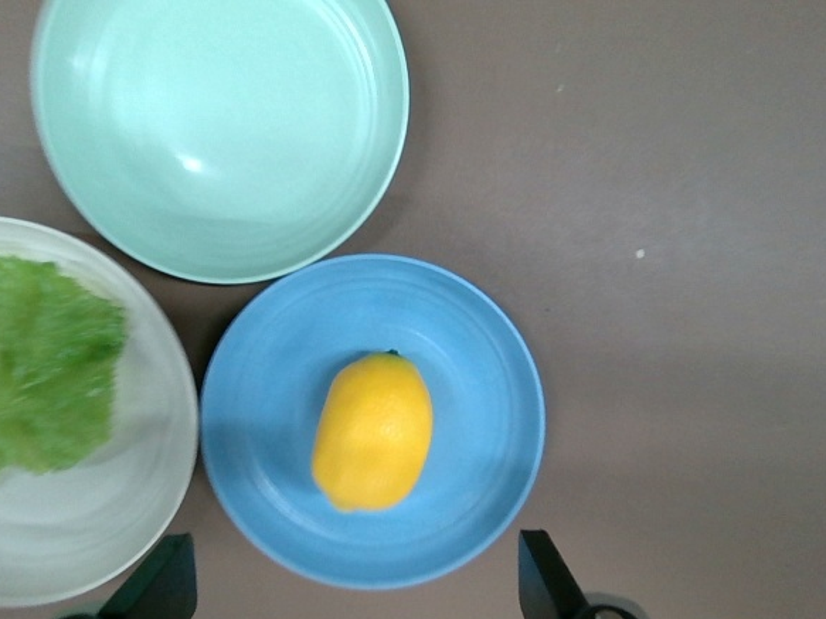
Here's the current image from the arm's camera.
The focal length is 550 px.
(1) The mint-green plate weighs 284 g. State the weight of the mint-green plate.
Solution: The mint-green plate weighs 284 g.
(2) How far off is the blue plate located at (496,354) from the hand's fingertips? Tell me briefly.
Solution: approx 0.179 metres
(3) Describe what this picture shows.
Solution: Three round plates sit on a brownish-grey surface, with a yellow lemon on the blue one, leafy lettuce on the white one and nothing on the mint-green one.
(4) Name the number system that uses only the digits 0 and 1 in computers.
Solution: Binary
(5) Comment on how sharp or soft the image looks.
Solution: The image is slightly soft, but the objects are still clear.
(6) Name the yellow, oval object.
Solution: A lemon
